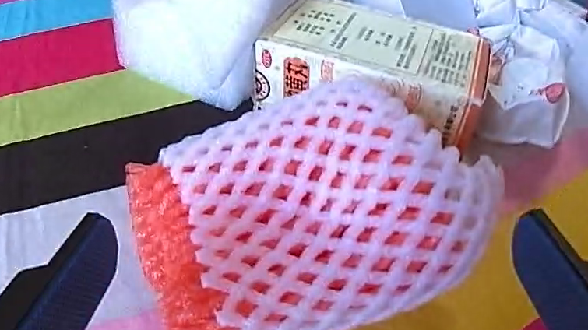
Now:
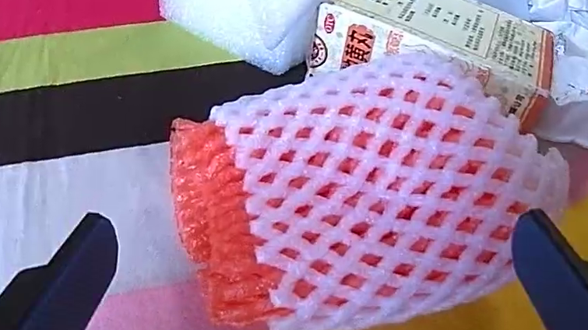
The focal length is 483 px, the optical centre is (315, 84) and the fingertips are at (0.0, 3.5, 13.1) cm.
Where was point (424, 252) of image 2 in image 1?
[356, 267]
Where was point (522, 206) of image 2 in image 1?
[448, 216]
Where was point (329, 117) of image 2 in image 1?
[261, 149]
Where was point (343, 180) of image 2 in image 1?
[279, 207]
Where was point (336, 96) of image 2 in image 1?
[267, 129]
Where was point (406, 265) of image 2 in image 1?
[340, 280]
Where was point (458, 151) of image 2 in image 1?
[378, 170]
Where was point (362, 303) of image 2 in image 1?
[302, 318]
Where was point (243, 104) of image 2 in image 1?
[186, 144]
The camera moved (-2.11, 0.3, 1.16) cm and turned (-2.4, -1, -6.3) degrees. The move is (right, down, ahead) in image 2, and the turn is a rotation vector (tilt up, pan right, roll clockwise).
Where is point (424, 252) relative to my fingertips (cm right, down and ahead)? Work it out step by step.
In image 1: (356, 267)
Lens distortion: noticeable, but triangulation still works here
Without the rotation = (356, 267) rotated by (2.4, 1, 6.3) degrees = (345, 248)
Parallax in x = 345 − 424 = -79 px
Pixels from centre = 345 − 315 = 30 px
Depth = (focal length × move right − pixels from centre × move ahead) ÷ parallax = (483 × (-2.11) − 30 × 1.16) ÷ (-79) = (-1019.13 − 34.8) ÷ (-79) = -1053.93 ÷ (-79) = 13.3 cm
Right of the camera ≈ 3.2 cm
Down from the camera ≈ 4.9 cm
From the fingertips = (right, down, depth) − fingertips = (3.2, 4.9, 13.3) − (0.0, 3.5, 13.1) = (3.2, 1.4, 0.2) cm
Between the fingers? maybe
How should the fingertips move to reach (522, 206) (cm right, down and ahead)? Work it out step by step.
In image 1: (448, 216)
Lens distortion: too large to triangulate
Depth ≈ 12.7 cm
Right of the camera ≈ 6.0 cm
Down from the camera ≈ 3.5 cm
From the fingertips = (right, down, depth) − fingertips = (6.0, 3.5, 12.7) − (0.0, 3.5, 13.1) = (6.0, 0.0, -0.4) cm
Between the fingers? no
